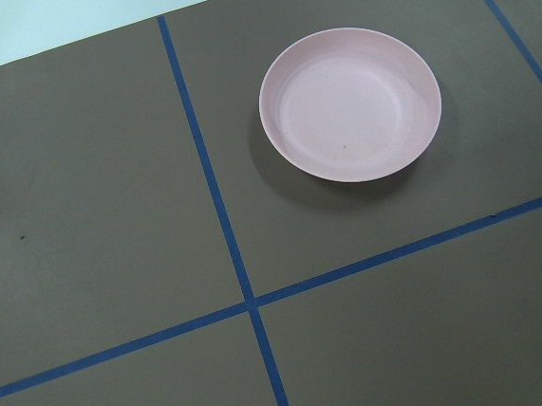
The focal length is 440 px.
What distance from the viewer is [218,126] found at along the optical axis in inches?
20.79

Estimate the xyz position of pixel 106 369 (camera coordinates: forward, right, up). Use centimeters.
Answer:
(43.6, -16.4, -16.7)

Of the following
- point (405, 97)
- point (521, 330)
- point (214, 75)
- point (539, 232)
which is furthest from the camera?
point (214, 75)

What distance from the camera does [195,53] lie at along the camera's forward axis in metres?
0.568

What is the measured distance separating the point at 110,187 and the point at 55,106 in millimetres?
140

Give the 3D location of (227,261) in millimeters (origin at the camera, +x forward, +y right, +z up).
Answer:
(468, -47, -62)

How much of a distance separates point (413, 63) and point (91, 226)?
0.413 m

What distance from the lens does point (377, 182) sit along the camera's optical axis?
0.490 m

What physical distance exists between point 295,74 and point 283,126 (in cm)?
7.0

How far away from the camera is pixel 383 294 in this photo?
1.461 ft

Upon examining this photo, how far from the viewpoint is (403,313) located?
43.7cm

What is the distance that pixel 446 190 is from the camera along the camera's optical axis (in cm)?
48.1

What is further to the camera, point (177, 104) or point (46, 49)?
point (46, 49)

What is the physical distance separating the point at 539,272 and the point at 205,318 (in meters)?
0.342

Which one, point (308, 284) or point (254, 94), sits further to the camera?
point (254, 94)

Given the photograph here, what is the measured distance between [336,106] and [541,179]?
238 millimetres

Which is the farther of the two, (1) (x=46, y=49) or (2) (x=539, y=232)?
(1) (x=46, y=49)

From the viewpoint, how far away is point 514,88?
521 millimetres

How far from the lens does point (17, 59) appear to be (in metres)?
0.600

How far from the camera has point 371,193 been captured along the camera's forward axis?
1.591 feet

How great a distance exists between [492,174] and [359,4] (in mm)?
278

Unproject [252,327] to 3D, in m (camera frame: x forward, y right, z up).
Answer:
(0.442, -0.019, -0.126)

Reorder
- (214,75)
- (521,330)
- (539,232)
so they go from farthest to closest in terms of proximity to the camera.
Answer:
1. (214,75)
2. (539,232)
3. (521,330)
